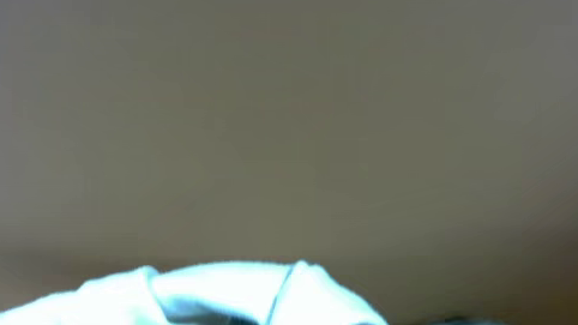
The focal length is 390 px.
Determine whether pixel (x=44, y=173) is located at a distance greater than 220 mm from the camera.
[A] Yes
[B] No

A

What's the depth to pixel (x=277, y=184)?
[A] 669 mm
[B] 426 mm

B

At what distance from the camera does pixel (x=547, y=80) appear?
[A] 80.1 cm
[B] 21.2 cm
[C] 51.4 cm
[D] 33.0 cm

D

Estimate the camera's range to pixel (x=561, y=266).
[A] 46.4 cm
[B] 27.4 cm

A

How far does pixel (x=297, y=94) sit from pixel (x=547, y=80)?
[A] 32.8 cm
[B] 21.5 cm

B

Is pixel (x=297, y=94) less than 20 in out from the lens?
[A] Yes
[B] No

A

